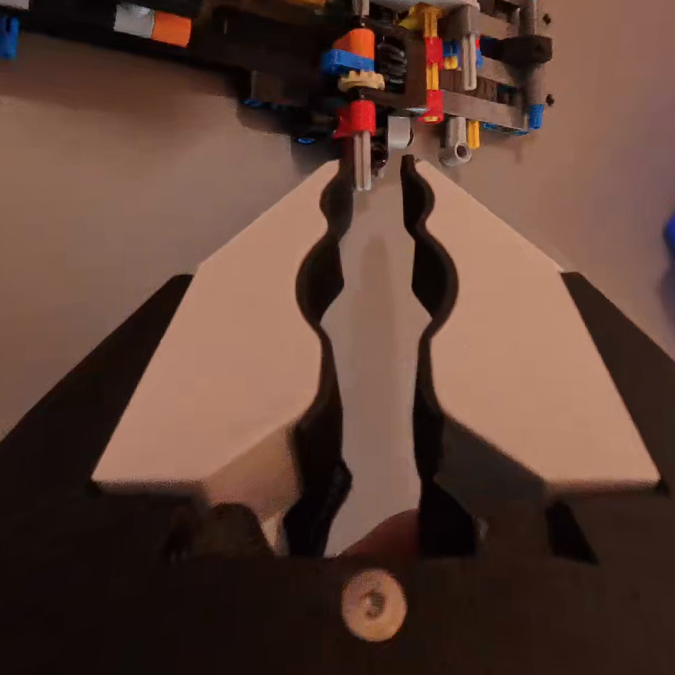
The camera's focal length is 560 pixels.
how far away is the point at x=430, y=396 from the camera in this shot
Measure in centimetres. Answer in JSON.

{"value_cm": 8}

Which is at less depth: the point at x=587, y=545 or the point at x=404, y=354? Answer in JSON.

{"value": "point at x=587, y=545"}

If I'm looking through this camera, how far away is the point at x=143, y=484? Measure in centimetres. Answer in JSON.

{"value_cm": 7}

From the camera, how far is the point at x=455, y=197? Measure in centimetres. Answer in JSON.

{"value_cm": 11}

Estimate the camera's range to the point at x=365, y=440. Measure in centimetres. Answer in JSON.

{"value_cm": 17}

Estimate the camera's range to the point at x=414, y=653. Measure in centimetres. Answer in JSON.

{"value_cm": 5}

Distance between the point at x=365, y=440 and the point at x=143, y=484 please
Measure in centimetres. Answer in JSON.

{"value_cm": 11}

